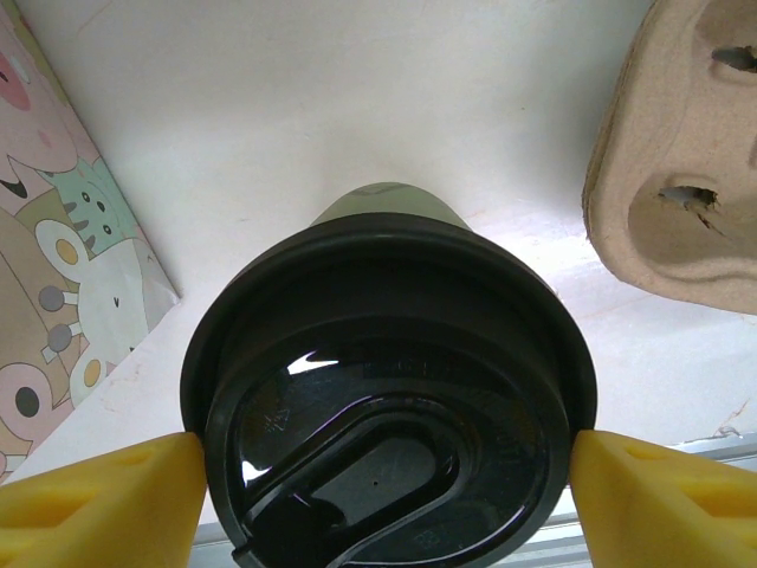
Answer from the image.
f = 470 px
how do i move the hand so it points straight at the black lid near (x=390, y=404), left/right and up/down
Roughly is fine.
0.00 meters to the right, then 0.02 meters up
